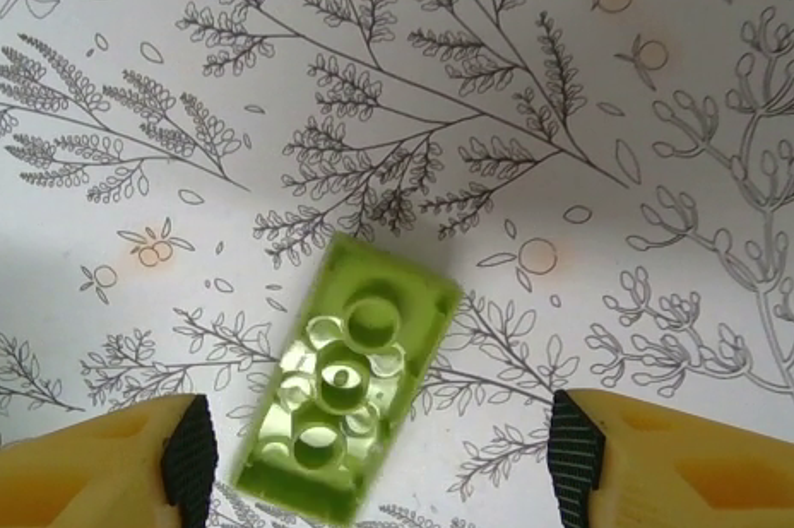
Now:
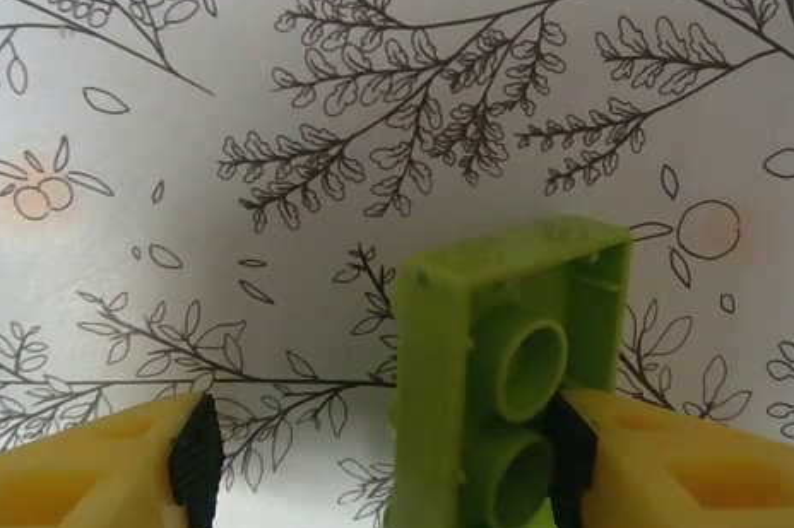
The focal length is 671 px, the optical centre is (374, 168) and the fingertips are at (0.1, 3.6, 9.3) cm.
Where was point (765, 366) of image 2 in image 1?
[585, 340]
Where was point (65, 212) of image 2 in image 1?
[167, 261]
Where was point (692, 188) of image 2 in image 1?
[524, 232]
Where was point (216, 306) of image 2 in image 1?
[253, 314]
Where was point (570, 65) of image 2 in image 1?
[446, 165]
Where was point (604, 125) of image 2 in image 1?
[468, 198]
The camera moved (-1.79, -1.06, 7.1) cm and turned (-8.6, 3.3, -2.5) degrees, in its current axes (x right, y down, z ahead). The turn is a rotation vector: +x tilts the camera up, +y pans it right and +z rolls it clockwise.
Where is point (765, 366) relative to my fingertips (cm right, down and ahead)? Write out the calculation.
Match in image 1: (585, 340)
Lens distortion: small
Without the rotation = (585, 340) rotated by (8.6, -3.3, 2.5) degrees = (533, 242)
Disparity in x = 533 - 765 = -232 px
Pixels from centre = 533 - 374 = 159 px
Depth = (focal length * move right - pixels from centre * move ahead) / disparity = (671 * (-1.79) - 159 * 7.1) / (-232) = (-1201.09 - 1128.9) / (-232) = -2329.99 / (-232) = 10.0 cm
Right of the camera = (x - centre x) * depth / focal length = (765 - 374) * 10.0 / 671 = 5.8 cm
Down from the camera = (y - centre y) * depth / focal length = (366 - 168) * 10.0 / 671 = 3.0 cm
Offset = (right, down, depth) - fingertips = (5.8, 3.0, 10.0) - (0.1, 3.6, 9.3) = (5.7, -0.6, 0.7) cm
Would the fingertips close on that exact spot? no
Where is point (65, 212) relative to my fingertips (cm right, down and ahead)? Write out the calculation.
Match in image 1: (167, 261)
Lens distortion: small
Without the rotation = (167, 261) rotated by (8.6, -3.3, 2.5) degrees = (124, 150)
Disparity in y = 150 - 212 = -62 px
Pixels from centre = 150 - 168 = -18 px
Depth = (focal length * move down - pixels from centre * move ahead) / disparity = (671 * (-1.06) - (-18) * 7.1) / (-62) = (-711.26 - (-127.8)) / (-62) = -583.46 / (-62) = 9.4 cm
Right of the camera = (x - centre x) * depth / focal length = (65 - 374) * 9.4 / 671 = -4.3 cm
Down from the camera = (y - centre y) * depth / focal length = (212 - 168) * 9.4 / 671 = 0.6 cm
Offset = (right, down, depth) - fingertips = (-4.3, 0.6, 9.4) - (0.1, 3.6, 9.3) = (-4.4, -3.0, 0.1) cm
Would the fingertips close on that exact spot? no
